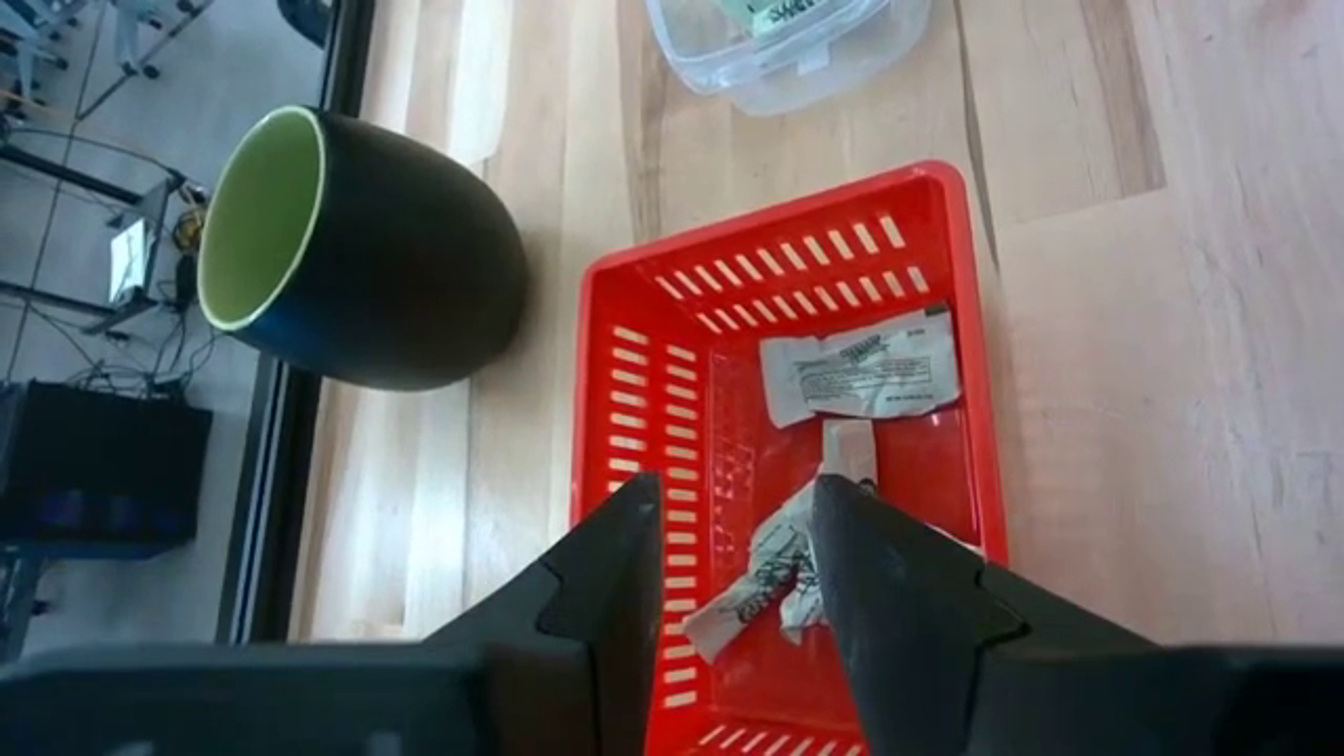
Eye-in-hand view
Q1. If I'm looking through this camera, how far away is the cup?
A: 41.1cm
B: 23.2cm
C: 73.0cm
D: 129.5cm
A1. B

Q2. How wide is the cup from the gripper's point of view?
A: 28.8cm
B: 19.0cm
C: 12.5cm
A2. C

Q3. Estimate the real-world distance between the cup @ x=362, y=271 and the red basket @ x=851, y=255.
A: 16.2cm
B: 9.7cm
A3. A

